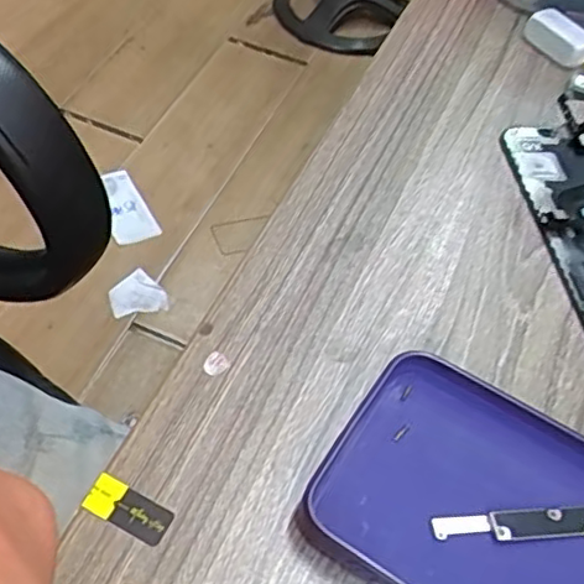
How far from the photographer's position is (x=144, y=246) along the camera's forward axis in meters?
1.227

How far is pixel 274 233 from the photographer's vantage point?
27.6 centimetres

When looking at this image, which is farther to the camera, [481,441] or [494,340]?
[494,340]

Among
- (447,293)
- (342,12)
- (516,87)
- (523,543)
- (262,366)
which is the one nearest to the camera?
(523,543)

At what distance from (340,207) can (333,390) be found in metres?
0.081

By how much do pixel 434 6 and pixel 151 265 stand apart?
89.3 centimetres

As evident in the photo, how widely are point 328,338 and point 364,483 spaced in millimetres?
53

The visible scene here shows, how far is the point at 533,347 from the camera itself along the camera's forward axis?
0.260 m

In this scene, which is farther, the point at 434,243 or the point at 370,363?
the point at 434,243

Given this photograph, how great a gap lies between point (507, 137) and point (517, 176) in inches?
0.76

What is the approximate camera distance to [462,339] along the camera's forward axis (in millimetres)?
260

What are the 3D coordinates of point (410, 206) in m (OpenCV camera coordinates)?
(0.044, -0.033, 0.294)

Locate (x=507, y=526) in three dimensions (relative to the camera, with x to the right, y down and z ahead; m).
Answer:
(0.059, 0.065, 0.211)

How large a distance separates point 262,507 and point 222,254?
102.7cm

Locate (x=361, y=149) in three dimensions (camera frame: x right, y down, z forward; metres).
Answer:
(0.028, -0.058, 0.312)

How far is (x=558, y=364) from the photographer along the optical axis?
257 millimetres

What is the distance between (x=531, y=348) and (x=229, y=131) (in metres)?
1.190

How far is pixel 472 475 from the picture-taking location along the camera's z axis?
0.724 ft

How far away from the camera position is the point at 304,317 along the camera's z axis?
254 millimetres

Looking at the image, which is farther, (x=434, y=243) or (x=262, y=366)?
(x=434, y=243)

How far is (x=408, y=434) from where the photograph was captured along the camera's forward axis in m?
0.227

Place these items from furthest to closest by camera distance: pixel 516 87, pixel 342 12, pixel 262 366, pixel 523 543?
pixel 342 12, pixel 516 87, pixel 262 366, pixel 523 543

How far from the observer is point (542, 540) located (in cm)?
21.1
